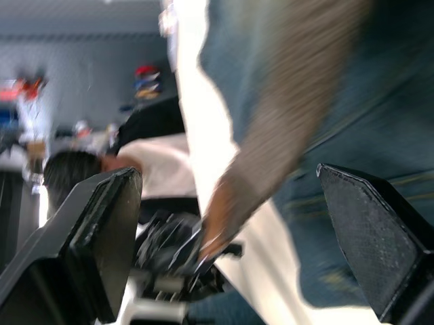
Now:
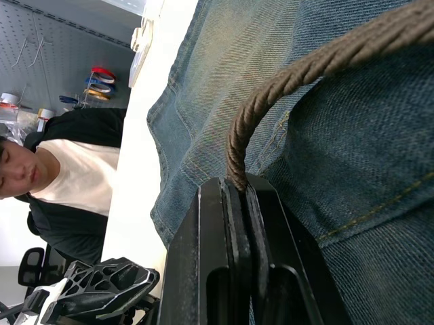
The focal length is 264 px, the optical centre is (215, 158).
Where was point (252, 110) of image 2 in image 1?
moved
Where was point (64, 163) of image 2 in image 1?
[144, 160]
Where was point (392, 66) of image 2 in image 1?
on the gripper
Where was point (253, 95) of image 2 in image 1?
moved
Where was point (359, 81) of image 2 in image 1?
on the gripper
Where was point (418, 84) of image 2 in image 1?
on the gripper
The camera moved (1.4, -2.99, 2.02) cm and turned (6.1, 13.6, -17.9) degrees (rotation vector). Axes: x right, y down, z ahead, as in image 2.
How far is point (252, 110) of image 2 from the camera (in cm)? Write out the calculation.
Same point in image 1: it moved, so can't triangulate
Depth by eye: about 7.2 cm
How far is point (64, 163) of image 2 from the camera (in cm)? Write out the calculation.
Same point in image 1: (144, 160)
Lens distortion: small
Without the rotation = (144, 160) rotated by (-6.1, -13.6, 17.9) degrees = (70, 155)
Parallax in y = 155 - 163 = -8 px, too small to triangulate
Depth by eye: about 89.6 cm
